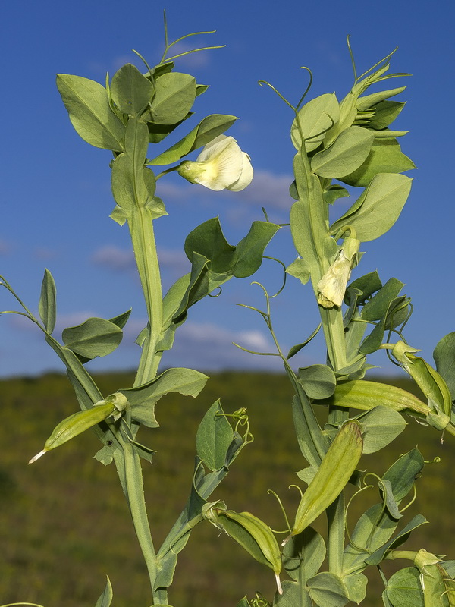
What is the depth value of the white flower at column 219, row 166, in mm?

about 327 mm

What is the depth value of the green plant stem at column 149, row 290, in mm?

about 314 mm

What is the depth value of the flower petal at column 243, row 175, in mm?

about 331 mm

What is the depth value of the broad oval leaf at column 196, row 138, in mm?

about 322 mm

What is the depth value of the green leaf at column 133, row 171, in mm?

about 309 mm

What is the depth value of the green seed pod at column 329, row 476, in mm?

about 289 mm

